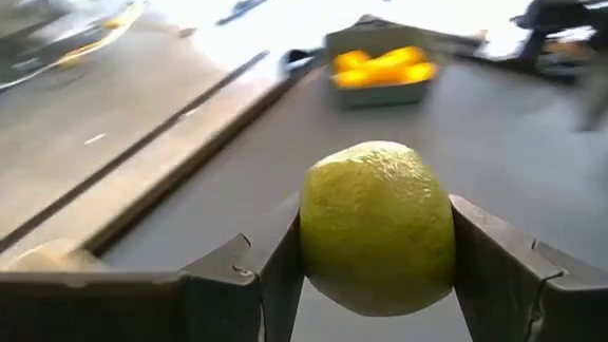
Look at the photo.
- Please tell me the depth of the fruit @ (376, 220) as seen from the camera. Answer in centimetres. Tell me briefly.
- Maybe 8.3 centimetres.
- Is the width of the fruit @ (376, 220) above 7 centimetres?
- no
